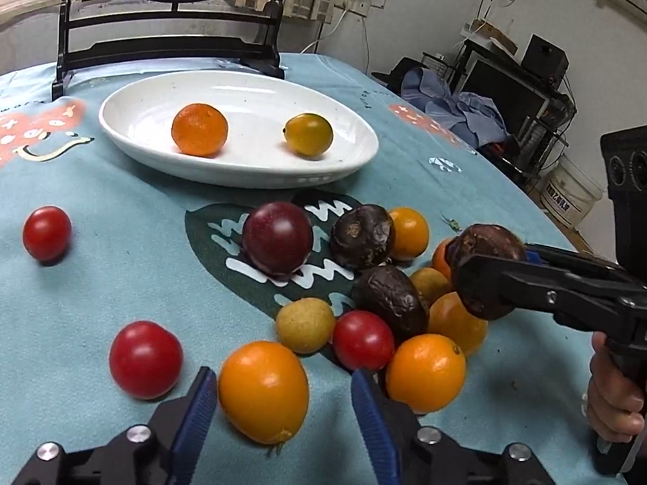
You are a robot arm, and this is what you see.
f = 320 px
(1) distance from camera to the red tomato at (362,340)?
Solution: 5.5 in
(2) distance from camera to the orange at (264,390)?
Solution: 4.2 in
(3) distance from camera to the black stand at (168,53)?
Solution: 14.9 in
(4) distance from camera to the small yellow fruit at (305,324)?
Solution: 5.5 in
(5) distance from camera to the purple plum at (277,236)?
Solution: 6.3 in
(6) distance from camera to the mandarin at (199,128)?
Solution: 8.2 in
